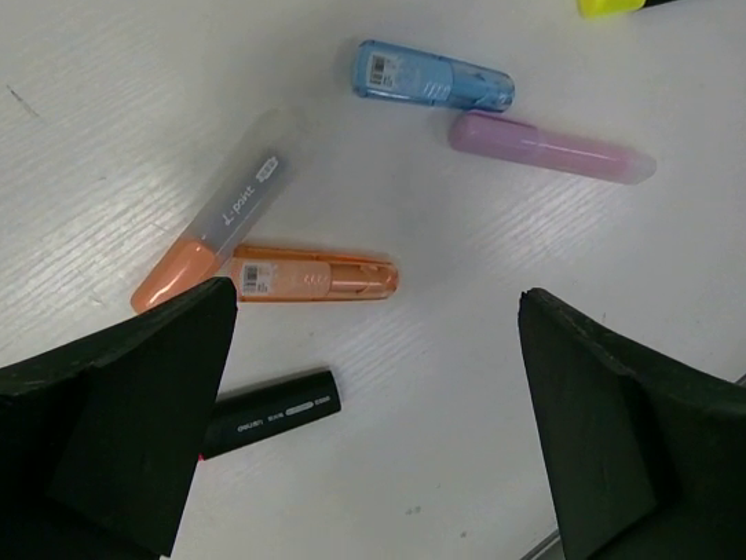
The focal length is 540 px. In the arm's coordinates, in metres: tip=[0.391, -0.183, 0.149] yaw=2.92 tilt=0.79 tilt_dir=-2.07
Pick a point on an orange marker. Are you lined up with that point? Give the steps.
Orange marker: at (266, 274)
Where the gripper would land if it went straight down: (315, 233)
Error right in the picture ≈ -0.026 m
Error up in the picture ≈ -0.018 m
Picture right, in the arm's axes = (cos(yaw), sin(yaw)) = (cos(2.92), sin(2.92)) = (-0.976, 0.220)
Picture up, in the arm's axes = (-sin(yaw), cos(yaw)) = (-0.220, -0.976)
Move = error right * picture right + error up * picture up = -0.026 * (-0.976, 0.220) + (-0.018) * (-0.220, -0.976) = (0.029, 0.012) m
Goal = tip + move = (0.391, -0.183) + (0.029, 0.012) = (0.420, -0.171) m
Length of the move = sqrt(0.029^2 + 0.012^2) = 0.031 m
Lined up (within 0.02 m)? 0.031 >= 0.02, so no
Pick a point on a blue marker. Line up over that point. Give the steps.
Blue marker: at (391, 72)
Where the gripper would land if it went straight down: (315, 233)
Error right in the picture ≈ 0.033 m
Error up in the picture ≈ 0.079 m
Picture right, in the arm's axes = (cos(yaw), sin(yaw)) = (cos(2.92), sin(2.92)) = (-0.976, 0.220)
Picture up, in the arm's axes = (-sin(yaw), cos(yaw)) = (-0.220, -0.976)
Move = error right * picture right + error up * picture up = 0.033 * (-0.976, 0.220) + 0.079 * (-0.220, -0.976) = (-0.050, -0.070) m
Goal = tip + move = (0.391, -0.183) + (-0.050, -0.070) = (0.341, -0.253) m
Length of the move = sqrt((-0.050)^2 + (-0.070)^2) = 0.086 m
Lined up to begin with (within 0.02 m)? 0.086 >= 0.02, so no
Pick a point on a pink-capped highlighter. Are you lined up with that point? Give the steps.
Pink-capped highlighter: at (483, 134)
Where the gripper would land if it went straight down: (315, 233)
Error right in the picture ≈ 0.081 m
Error up in the picture ≈ 0.051 m
Picture right, in the arm's axes = (cos(yaw), sin(yaw)) = (cos(2.92), sin(2.92)) = (-0.976, 0.220)
Picture up, in the arm's axes = (-sin(yaw), cos(yaw)) = (-0.220, -0.976)
Move = error right * picture right + error up * picture up = 0.081 * (-0.976, 0.220) + 0.051 * (-0.220, -0.976) = (-0.090, -0.032) m
Goal = tip + move = (0.391, -0.183) + (-0.090, -0.032) = (0.301, -0.215) m
Length of the move = sqrt((-0.090)^2 + (-0.032)^2) = 0.096 m
Lined up (within 0.02 m)? 0.096 >= 0.02, so no
